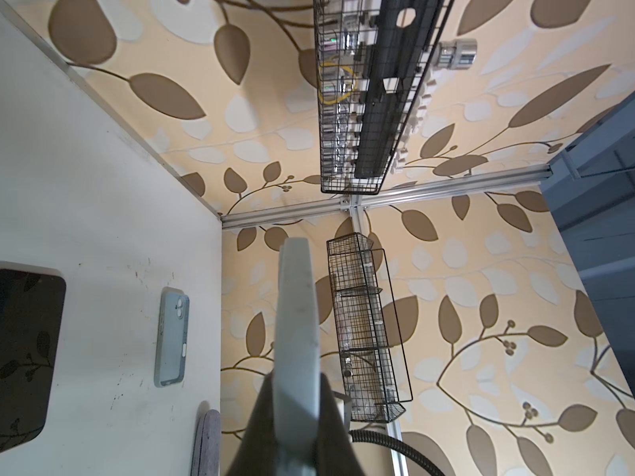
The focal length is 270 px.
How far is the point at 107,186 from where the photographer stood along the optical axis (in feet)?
1.194

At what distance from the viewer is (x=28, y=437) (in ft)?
0.754

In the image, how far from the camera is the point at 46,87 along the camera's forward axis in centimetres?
29.2

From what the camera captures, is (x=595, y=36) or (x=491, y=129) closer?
(x=595, y=36)

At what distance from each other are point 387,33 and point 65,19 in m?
0.384

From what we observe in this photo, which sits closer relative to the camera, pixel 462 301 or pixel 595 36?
pixel 595 36

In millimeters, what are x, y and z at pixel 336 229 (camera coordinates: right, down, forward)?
(55, -24, 819)

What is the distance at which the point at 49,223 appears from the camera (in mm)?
276

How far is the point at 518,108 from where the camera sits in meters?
0.571

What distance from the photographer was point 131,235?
1.318 feet

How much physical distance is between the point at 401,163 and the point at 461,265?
498mm

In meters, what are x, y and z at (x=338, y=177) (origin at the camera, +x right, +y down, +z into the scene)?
(0.029, -0.081, 0.385)

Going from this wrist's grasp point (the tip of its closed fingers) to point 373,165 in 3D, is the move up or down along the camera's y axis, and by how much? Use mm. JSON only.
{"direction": "up", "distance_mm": 142}

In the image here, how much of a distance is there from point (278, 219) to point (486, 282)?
1.964 feet

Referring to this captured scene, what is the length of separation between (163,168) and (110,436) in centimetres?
41.9

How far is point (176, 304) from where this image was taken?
49.2 cm

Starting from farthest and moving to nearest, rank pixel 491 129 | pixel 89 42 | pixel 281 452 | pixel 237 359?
1. pixel 237 359
2. pixel 491 129
3. pixel 89 42
4. pixel 281 452

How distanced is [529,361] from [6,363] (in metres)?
0.923

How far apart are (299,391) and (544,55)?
628mm

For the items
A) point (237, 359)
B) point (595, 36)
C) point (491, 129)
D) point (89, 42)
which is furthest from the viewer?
point (237, 359)

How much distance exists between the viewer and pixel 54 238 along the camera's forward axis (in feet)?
0.919

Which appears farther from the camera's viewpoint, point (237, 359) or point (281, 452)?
point (237, 359)

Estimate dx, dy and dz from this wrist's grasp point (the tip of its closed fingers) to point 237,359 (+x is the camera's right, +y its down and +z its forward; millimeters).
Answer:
(-216, 266, 628)

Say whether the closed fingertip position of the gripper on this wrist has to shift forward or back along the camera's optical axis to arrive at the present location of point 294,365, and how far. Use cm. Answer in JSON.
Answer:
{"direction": "back", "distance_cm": 2.8}

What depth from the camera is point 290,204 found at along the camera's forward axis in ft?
2.649

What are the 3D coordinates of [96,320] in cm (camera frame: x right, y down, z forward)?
(-28.8, 10.0, 32.0)

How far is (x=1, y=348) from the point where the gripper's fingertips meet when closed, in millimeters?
307
